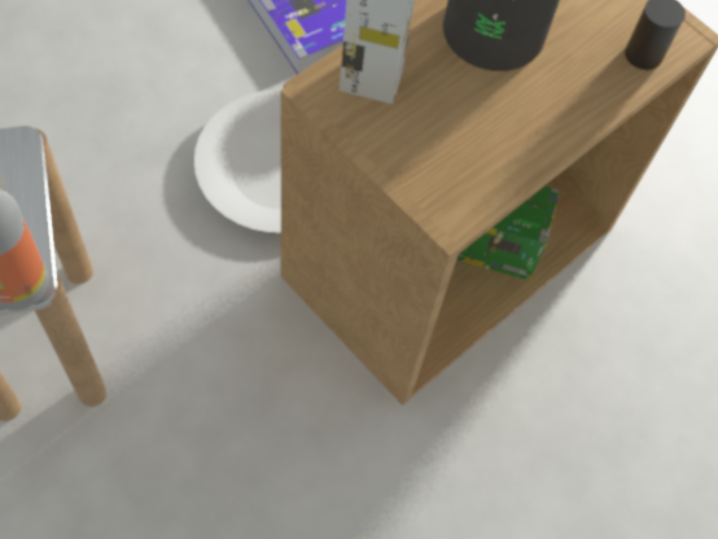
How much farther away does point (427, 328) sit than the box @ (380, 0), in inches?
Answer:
Roughly 6.2 inches.
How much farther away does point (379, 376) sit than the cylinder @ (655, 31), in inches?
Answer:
Roughly 9.5 inches.
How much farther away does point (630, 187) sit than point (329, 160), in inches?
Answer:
Roughly 9.9 inches.
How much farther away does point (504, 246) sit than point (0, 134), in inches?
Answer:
Roughly 7.6 inches.
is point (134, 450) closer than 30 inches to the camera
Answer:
No.
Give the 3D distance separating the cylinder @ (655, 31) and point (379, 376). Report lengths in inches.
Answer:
Roughly 17.4 inches.
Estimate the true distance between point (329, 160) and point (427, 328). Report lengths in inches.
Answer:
Roughly 6.7 inches.
